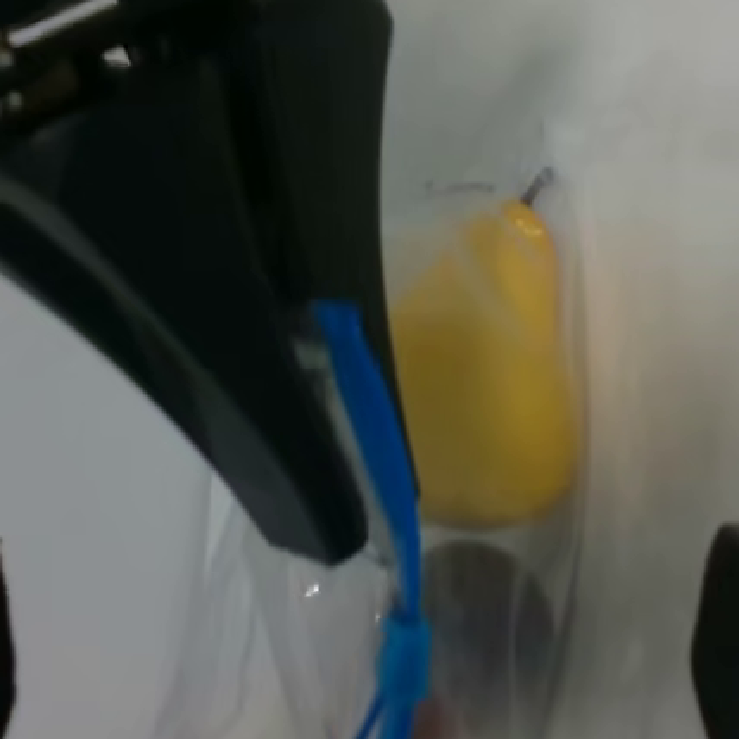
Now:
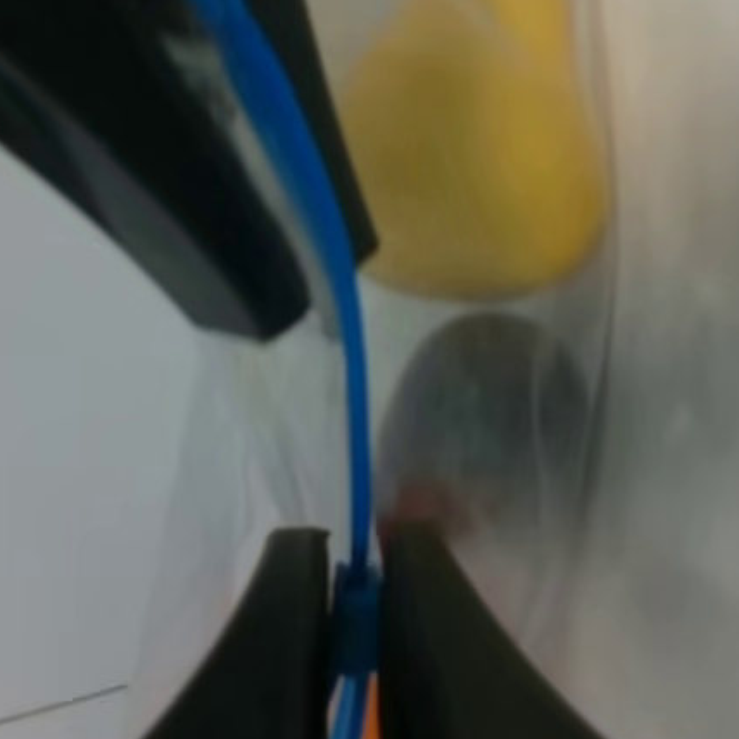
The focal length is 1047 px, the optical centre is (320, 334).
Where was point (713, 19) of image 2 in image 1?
[664, 302]
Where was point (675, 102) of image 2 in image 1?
[632, 364]
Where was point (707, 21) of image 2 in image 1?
[659, 302]
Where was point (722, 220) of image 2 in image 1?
[668, 466]
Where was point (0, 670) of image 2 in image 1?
out of view
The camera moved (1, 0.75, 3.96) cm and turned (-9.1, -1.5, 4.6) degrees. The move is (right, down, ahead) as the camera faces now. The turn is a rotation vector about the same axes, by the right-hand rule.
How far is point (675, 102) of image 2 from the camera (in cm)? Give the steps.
In image 1: (632, 364)
Lens distortion: small
Without the rotation = (632, 364) rotated by (9.1, 1.5, -4.6) degrees = (660, 170)
Parallax in y = 170 - 102 = 68 px
Pixels from centre = 170 - 334 = -164 px
Depth = (focal length * move down - pixels from centre * move ahead) / parallax = (1047 * 0.75 - (-164) * 3.96) / 68 = (785.25 - (-649.44)) / 68 = 1434.69 / 68 = 21.1 cm
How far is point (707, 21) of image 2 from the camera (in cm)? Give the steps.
In image 1: (659, 302)
Lens distortion: small
Without the rotation = (659, 302) rotated by (9.1, 1.5, -4.6) degrees = (686, 103)
Parallax in y = 103 - 21 = 82 px
Pixels from centre = 103 - 334 = -231 px
Depth = (focal length * move down - pixels from centre * move ahead) / parallax = (1047 * 0.75 - (-231) * 3.96) / 82 = (785.25 - (-914.76)) / 82 = 1700.01 / 82 = 20.7 cm
